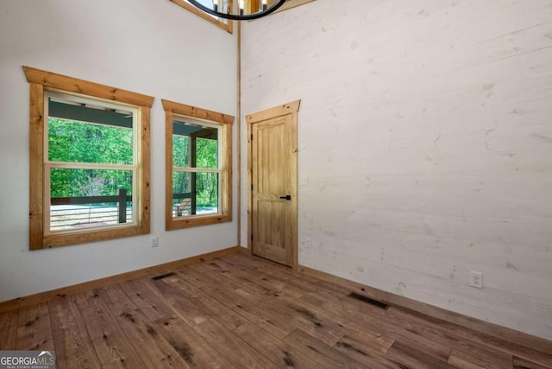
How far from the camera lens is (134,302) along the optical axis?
2381mm

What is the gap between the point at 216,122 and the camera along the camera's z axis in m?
3.82

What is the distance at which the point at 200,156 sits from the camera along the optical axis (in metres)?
3.76

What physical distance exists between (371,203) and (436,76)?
4.20ft

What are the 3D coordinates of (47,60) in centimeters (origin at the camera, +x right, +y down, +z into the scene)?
(-225, -123, 242)

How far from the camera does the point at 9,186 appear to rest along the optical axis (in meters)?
2.25

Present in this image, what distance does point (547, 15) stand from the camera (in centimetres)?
170

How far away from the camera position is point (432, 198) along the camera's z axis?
217 cm

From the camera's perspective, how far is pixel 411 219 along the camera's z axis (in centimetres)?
228

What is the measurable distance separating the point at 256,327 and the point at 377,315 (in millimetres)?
1071

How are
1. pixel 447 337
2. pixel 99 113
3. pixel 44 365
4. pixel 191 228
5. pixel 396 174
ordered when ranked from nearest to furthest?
pixel 44 365
pixel 447 337
pixel 396 174
pixel 99 113
pixel 191 228

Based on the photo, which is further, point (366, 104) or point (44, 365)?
point (366, 104)

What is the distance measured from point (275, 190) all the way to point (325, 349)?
6.99 feet

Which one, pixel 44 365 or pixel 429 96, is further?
pixel 429 96

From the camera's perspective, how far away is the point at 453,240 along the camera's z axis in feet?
6.78

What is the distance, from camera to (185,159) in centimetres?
358

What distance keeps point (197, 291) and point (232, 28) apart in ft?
12.8

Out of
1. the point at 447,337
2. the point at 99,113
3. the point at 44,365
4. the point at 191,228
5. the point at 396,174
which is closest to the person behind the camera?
the point at 44,365

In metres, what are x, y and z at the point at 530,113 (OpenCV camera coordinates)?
(1.82, -0.51, 1.75)

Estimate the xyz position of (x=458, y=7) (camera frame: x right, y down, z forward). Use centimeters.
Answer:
(151, -147, 203)

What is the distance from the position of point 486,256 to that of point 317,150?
184 cm

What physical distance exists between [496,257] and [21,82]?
4361 mm

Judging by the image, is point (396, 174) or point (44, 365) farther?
point (396, 174)
